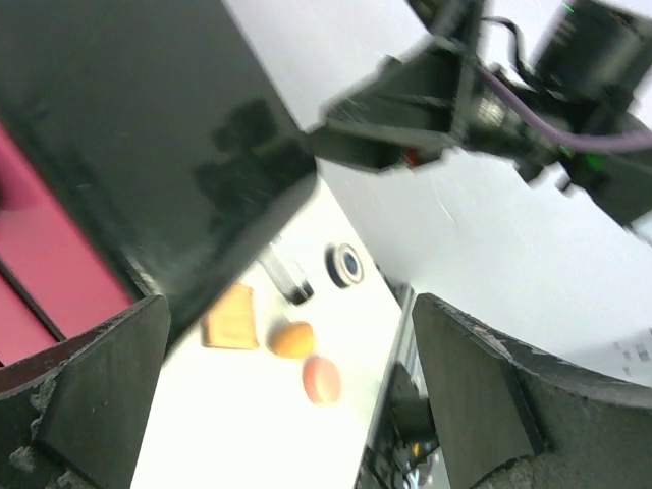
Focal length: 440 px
1. what is distance of the surface at (x=526, y=225) to the camera
(Unit: metres) A rough figure will do.
Relative to the camera, the surface at (x=526, y=225) sits at a depth of 0.77m.
2. Which is further off, the surface at (x=591, y=248) or the surface at (x=110, y=186)?
As for the surface at (x=591, y=248) and the surface at (x=110, y=186), the farther away is the surface at (x=591, y=248).
3. I'd like the distance from the camera to the surface at (x=491, y=208). (Unit: metres) A rough figure will do.
The distance from the camera to the surface at (x=491, y=208) is 0.77m.
4. Give me the depth of the surface at (x=42, y=29). (Unit: metres) A rough figure will do.
The scene depth at the surface at (x=42, y=29) is 0.16m.
5. Tell me the distance between the camera and the surface at (x=35, y=130). (Unit: metres) A rough figure will do.
Measured from the camera, the surface at (x=35, y=130) is 0.14m away.
6. Please give distance of the surface at (x=591, y=248) from the surface at (x=476, y=35). (Unit: metres) A rough figure will do.
Taking depth into account, the surface at (x=591, y=248) and the surface at (x=476, y=35) are 0.61m apart.
